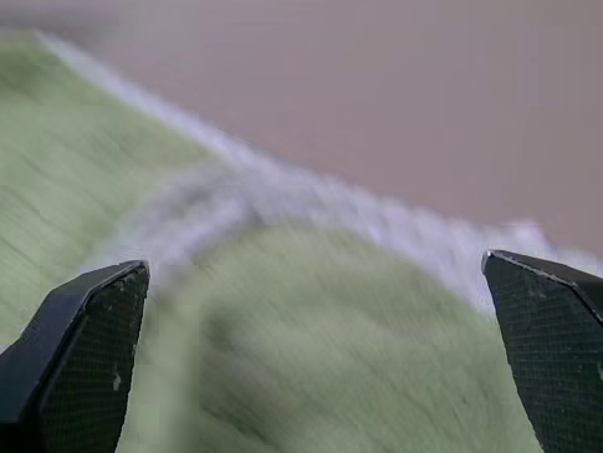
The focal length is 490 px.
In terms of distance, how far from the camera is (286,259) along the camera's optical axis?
0.14 metres

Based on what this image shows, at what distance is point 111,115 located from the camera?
188 mm

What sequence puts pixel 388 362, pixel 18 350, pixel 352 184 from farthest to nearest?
pixel 352 184 > pixel 388 362 > pixel 18 350

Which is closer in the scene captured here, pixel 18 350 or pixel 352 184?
pixel 18 350

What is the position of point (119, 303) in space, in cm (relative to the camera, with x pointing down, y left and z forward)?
(1.3, 3.1, 8.2)

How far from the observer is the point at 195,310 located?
0.13 m

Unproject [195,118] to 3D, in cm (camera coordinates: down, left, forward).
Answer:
(-4.1, 4.1, 18.7)

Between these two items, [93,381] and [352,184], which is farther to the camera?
[352,184]

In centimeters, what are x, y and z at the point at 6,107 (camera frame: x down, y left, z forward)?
(-4.8, 11.9, 19.1)

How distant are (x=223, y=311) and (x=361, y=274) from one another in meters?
0.04

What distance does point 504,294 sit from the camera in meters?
0.10

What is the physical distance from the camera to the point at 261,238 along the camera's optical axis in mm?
145

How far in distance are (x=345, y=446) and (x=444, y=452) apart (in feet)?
0.07

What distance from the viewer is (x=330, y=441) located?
0.10 metres

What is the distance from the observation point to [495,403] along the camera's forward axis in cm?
11.0

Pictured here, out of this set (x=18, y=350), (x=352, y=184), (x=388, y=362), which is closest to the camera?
(x=18, y=350)

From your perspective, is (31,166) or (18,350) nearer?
(18,350)

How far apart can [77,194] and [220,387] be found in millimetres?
85

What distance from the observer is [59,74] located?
0.21 meters

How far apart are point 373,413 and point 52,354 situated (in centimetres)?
7.2

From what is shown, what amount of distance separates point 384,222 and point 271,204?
35mm

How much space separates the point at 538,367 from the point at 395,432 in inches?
1.44

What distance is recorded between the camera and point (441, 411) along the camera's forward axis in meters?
0.11
